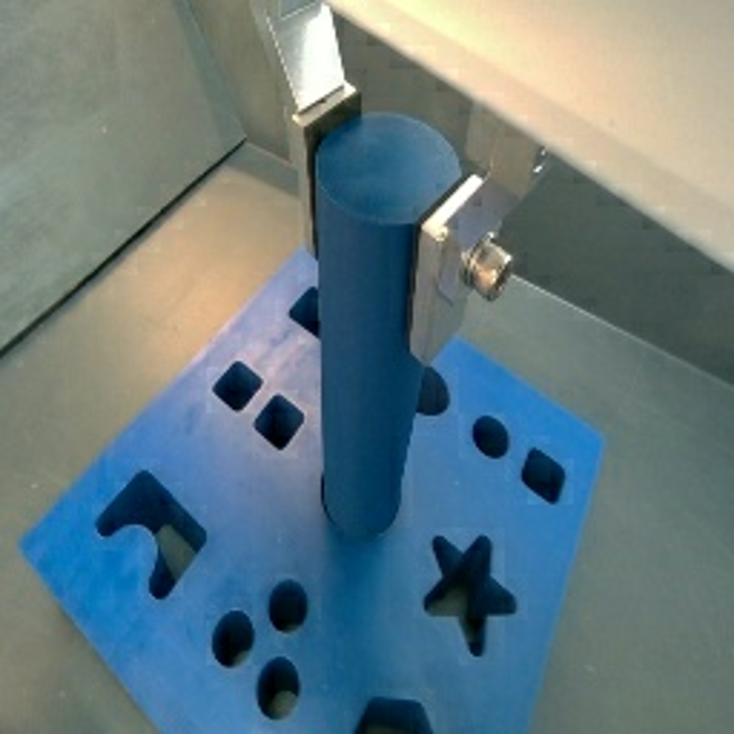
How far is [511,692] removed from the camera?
0.197 meters

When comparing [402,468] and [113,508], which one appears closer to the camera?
[402,468]

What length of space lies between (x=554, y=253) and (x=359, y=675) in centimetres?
31.7

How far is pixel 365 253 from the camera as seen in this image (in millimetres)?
118

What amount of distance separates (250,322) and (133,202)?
191 mm

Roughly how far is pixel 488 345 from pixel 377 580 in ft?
0.660

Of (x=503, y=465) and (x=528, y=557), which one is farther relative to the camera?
(x=503, y=465)

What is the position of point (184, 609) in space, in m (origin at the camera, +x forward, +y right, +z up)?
(0.204, -0.080, -0.084)

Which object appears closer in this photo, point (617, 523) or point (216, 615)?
point (216, 615)

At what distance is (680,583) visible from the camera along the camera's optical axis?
27.9 centimetres

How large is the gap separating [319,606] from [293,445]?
6.9 centimetres

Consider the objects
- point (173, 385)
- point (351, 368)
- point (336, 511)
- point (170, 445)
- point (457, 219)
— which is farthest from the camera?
point (173, 385)

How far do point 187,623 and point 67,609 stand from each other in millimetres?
55

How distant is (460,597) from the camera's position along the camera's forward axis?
25.8 cm

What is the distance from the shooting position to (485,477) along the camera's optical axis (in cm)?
25.0

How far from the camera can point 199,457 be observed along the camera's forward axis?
9.58 inches

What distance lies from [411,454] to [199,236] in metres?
0.265

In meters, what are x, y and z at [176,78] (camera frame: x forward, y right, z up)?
(0.443, -0.182, 0.216)

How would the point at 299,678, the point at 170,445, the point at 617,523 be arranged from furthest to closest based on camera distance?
the point at 617,523, the point at 170,445, the point at 299,678

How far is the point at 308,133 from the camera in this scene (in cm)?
12.6

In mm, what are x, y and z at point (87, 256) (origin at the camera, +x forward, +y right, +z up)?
(369, -225, 69)

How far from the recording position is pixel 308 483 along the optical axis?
241mm

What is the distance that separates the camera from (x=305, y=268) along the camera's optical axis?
0.324 meters
